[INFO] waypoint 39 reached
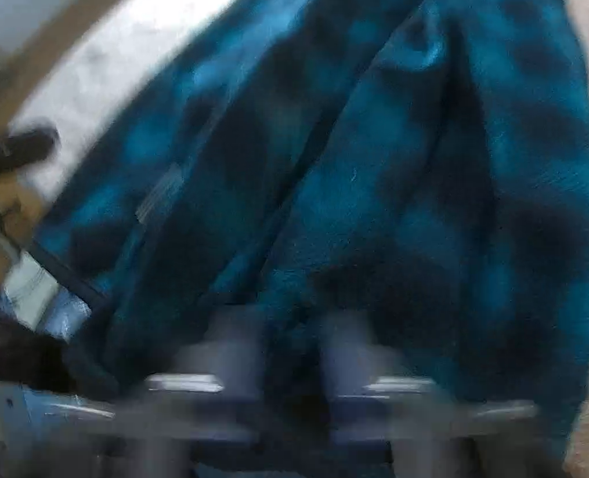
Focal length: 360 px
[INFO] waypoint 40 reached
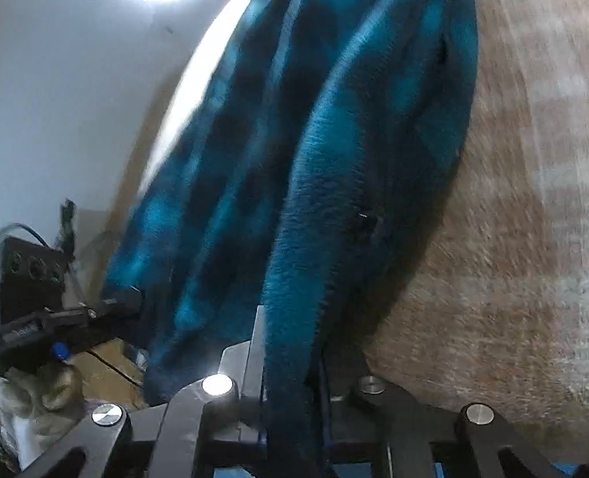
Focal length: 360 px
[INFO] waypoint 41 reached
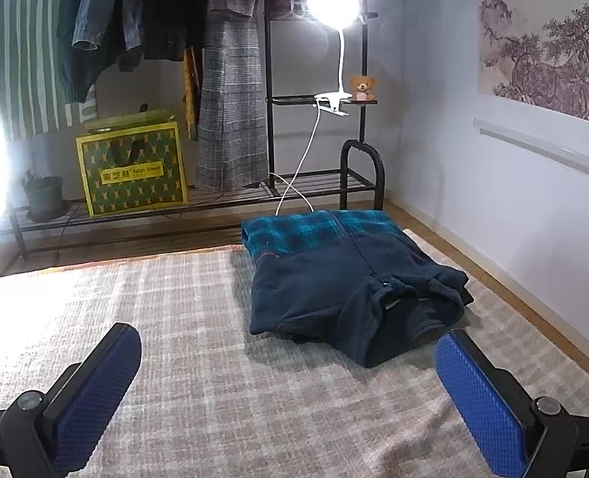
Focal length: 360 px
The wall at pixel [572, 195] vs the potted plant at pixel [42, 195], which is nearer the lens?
the wall
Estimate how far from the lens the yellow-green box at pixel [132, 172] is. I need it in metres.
1.053 m
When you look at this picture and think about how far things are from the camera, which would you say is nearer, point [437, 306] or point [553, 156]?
point [437, 306]
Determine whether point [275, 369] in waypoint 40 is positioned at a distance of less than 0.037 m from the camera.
nope
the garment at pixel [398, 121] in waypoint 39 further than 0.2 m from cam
nope
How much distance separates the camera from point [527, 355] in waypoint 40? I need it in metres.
0.084 m
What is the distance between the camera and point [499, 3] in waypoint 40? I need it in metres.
0.114 m
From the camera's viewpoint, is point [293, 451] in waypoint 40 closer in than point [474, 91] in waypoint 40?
yep
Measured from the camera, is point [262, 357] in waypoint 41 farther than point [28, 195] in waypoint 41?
nope
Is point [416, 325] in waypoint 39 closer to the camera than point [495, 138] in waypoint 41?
yep
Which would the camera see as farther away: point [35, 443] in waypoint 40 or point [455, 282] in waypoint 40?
point [35, 443] in waypoint 40
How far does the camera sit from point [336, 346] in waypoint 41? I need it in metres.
0.429 m
